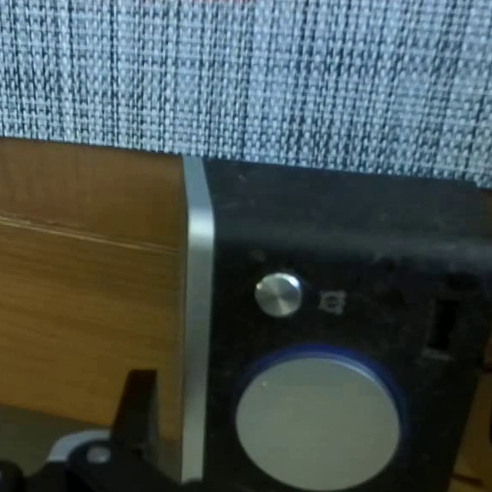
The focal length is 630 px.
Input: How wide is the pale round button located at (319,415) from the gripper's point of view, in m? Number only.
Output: 0.037
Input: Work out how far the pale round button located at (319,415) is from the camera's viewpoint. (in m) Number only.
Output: 0.144
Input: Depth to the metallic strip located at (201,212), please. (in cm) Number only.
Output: 13.6
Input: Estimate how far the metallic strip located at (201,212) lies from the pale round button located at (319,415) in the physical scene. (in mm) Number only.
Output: 53
